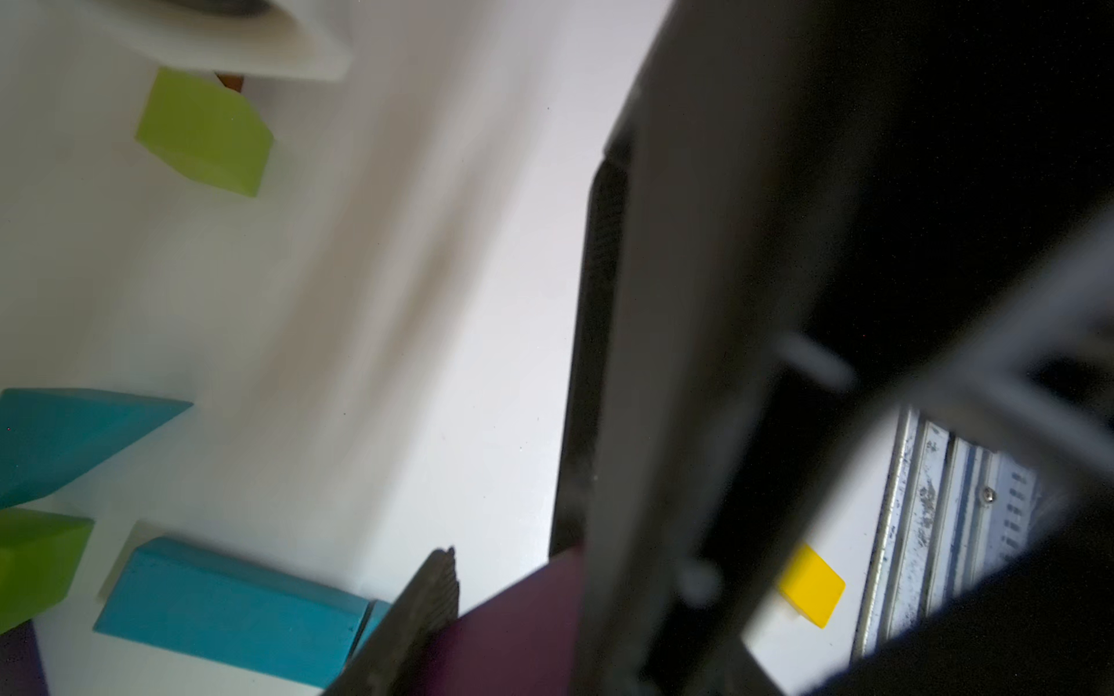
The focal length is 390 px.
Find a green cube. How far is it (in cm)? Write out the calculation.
Location: (205, 133)
Edge pixels: (189, 179), (224, 87)
Span in the image = √((224 - 189)² + (179 - 87)²) = 98 px
Real span ≈ 4.0 cm
Distance from the camera = focal length × real span / span in the image = 390 × 4.0 / 98 = 15.9 cm
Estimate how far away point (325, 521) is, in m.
0.178
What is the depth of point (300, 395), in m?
0.180
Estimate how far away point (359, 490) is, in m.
0.183
